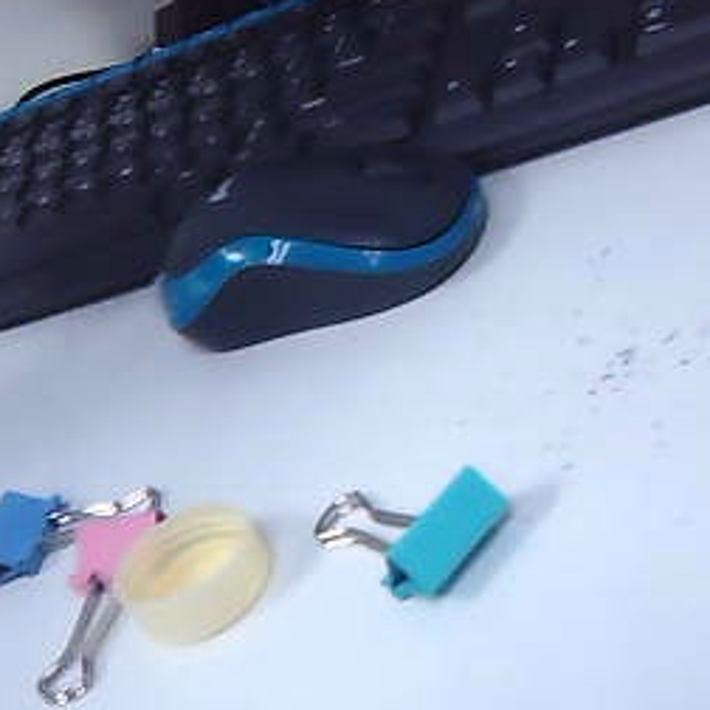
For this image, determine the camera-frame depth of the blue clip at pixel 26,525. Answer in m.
0.332 meters

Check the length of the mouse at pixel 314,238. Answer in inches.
3.6 inches

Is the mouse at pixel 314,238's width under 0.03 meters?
No

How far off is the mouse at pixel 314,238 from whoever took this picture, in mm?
339 millimeters

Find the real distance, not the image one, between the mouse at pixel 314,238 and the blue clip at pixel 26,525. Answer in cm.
10.6 centimeters

